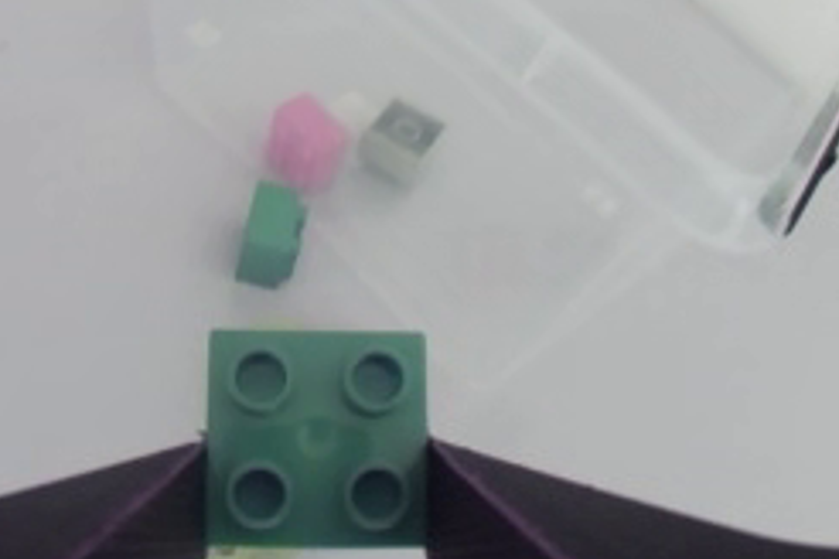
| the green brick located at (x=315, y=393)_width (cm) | 2.9 |
